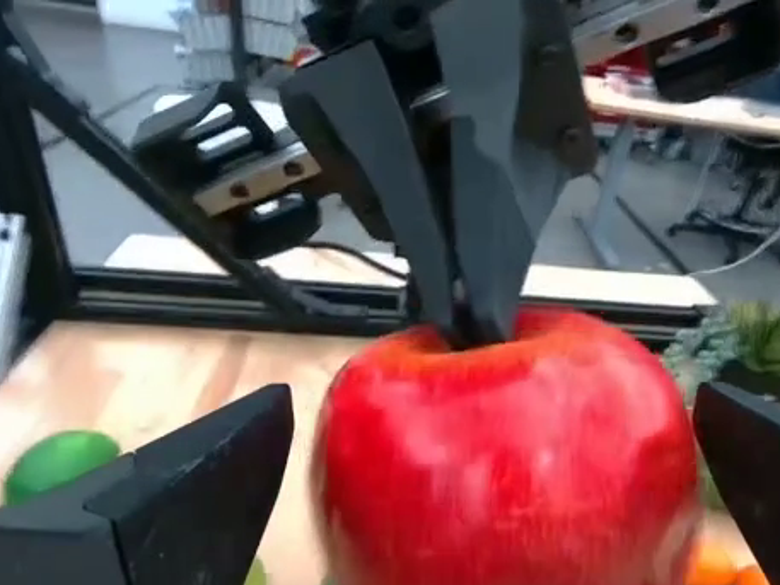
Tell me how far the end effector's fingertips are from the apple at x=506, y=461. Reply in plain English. Estimated at 1 in.
